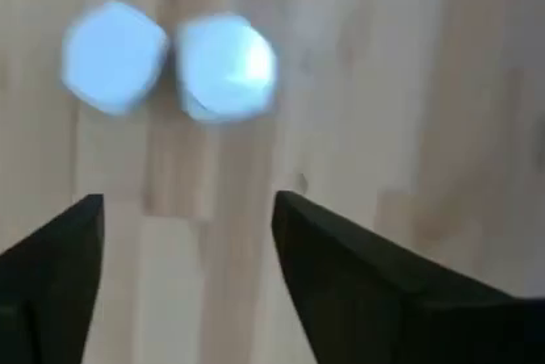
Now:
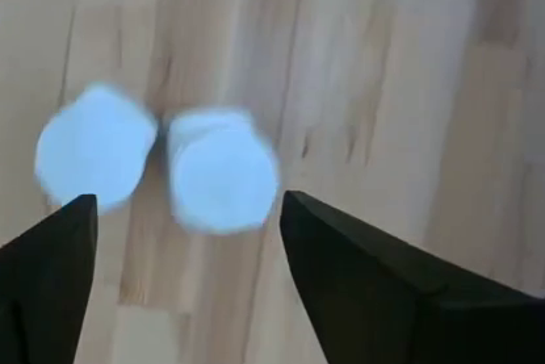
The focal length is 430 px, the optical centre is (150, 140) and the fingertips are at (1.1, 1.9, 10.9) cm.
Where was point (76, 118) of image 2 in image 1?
[98, 28]
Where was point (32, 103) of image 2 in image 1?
[52, 30]
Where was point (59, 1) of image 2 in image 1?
out of view
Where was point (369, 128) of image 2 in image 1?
[360, 36]
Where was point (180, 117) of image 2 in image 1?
[187, 26]
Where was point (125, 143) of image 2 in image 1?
[138, 45]
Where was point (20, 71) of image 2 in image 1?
[41, 4]
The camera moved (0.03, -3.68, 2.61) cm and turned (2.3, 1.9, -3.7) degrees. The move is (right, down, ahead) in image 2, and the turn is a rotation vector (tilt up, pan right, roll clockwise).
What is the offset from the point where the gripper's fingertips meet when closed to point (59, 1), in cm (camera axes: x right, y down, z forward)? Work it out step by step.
Same point in image 1: out of view, so can't triangulate
Depth ≈ 22.6 cm
Right of the camera = (x - centre x) * depth / focal length = (59 - 150) * 22.6 / 430 = -4.8 cm
Down from the camera = (y - centre y) * depth / focal length = (1 - 140) * 22.6 / 430 = -7.3 cm
Offset = (right, down, depth) - fingertips = (-4.8, -7.3, 22.6) - (1.1, 1.9, 10.9) = (-5.9, -9.2, 11.7) cm
Between the fingers? no
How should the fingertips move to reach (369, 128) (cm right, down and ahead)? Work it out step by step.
Same point in image 1: (360, 36)
Lens distortion: small
With the camera's turn undone = (360, 36) rotated by (-2.3, -1.9, 3.7) degrees = (347, 68)
Parallax in y = 68 - 128 = -60 px
Pixels from centre = 68 - 140 = -72 px
Depth = (focal length * move down - pixels from centre * move ahead) / parallax = (430 * (-3.68) - (-72) * 2.61) / (-60) = (-1582.4 - (-187.92)) / (-60) = -1394.48 / (-60) = 23.2 cm
Right of the camera = (x - centre x) * depth / focal length = (369 - 150) * 23.2 / 430 = 11.8 cm
Down from the camera = (y - centre y) * depth / focal length = (128 - 140) * 23.2 / 430 = -0.6 cm
Offset = (right, down, depth) - fingertips = (11.8, -0.6, 23.2) - (1.1, 1.9, 10.9) = (10.7, -2.5, 12.3) cm
Between the fingers? no
